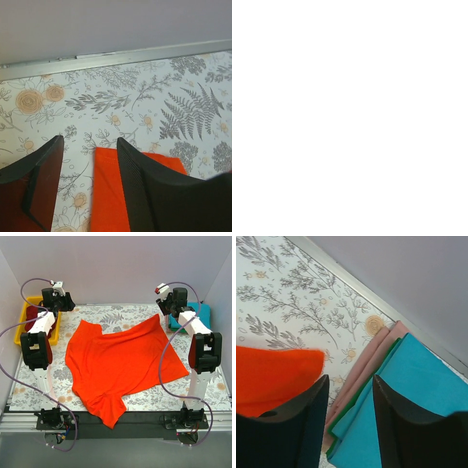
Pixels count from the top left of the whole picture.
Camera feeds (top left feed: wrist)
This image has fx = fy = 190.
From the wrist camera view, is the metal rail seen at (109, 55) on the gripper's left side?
No.
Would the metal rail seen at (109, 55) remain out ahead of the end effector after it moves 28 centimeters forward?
No.
